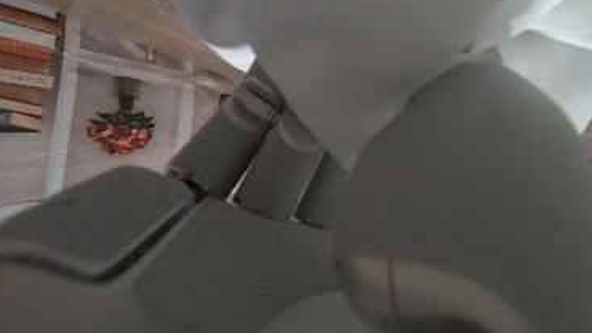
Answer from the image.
How long would a straight line from the surface at (101, 37) to the surface at (56, 101) be (centimetres)? Roughly is fine. Number only.
17
How far does the surface at (56, 101) lie from the point of view of this shot (centimetres)? Roughly is fine. Number only.
53
Tell me the distance between the surface at (37, 173) and the surface at (180, 48). (Unit: centimetres) Roughly is fine. Number only.
30
If I'm looking through this camera, how far away is the surface at (53, 87) (centimetres)? Roughly is fine. Number only.
53
Which lies at a shorter distance from the camera: the surface at (37, 173) or the surface at (101, 37)?
surface at (101, 37)
Camera-to-surface at (180, 48) range (centimetres)? Roughly is fine. Number only.
36
If I'm looking through this camera, how far away is the surface at (29, 98) (centimetres)? Roughly is fine. Number only.
51
